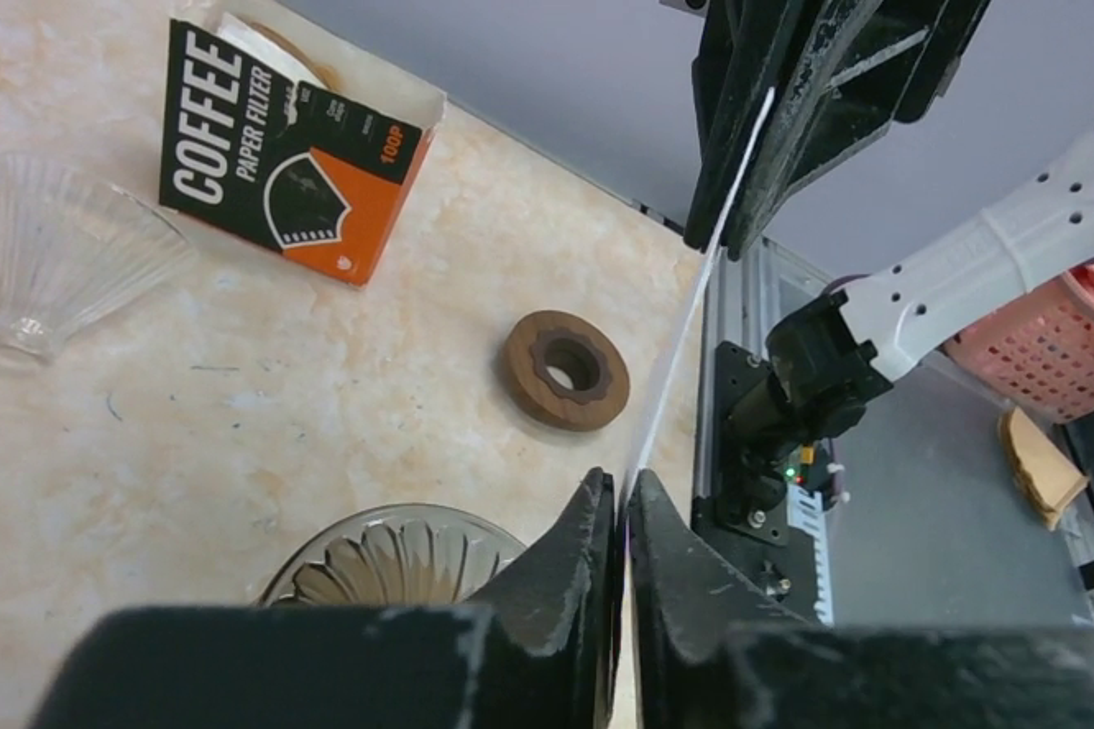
Hey, how wide's the round wooden collar at 554,340? -> 9.8 cm
Need the closer of the orange coffee filter box at 303,122 and the round wooden collar at 554,340 to the camera. -> Looks like the orange coffee filter box.
